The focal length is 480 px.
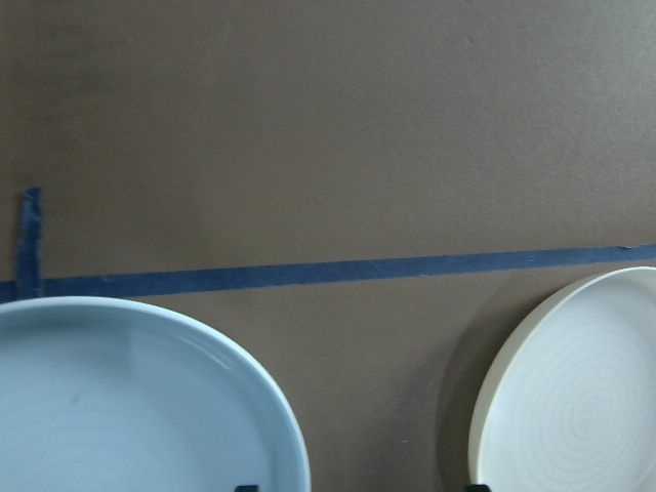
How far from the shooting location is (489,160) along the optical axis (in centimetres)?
23.9

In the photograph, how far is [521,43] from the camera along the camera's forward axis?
23.6 centimetres

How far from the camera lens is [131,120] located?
182 mm

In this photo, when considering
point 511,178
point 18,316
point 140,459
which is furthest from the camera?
point 511,178

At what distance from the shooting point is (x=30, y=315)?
0.167m

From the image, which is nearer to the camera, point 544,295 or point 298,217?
point 298,217

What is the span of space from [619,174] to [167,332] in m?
0.252

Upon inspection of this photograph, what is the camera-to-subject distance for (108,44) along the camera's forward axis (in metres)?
0.176

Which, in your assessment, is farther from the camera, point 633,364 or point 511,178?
point 633,364

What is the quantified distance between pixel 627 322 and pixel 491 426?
4.09 inches

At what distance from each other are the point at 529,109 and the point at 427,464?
190 millimetres

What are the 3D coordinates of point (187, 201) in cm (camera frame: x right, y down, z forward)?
(-5.6, -2.1, 19.2)

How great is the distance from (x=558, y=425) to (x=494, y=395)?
6.0cm

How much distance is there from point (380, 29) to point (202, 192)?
0.105 m

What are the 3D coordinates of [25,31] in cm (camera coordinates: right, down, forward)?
(-10.5, -7.8, 16.7)

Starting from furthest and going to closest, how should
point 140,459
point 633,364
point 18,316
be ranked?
point 633,364 → point 140,459 → point 18,316

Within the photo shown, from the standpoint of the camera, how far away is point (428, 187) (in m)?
0.230

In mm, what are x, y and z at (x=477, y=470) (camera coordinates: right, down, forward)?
(77, 111, 247)

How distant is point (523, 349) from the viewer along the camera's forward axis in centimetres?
25.1

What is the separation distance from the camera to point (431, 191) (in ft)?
0.756

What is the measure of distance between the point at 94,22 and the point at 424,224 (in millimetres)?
159

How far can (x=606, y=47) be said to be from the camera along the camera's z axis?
0.834 ft

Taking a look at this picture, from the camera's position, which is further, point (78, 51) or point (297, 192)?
point (297, 192)
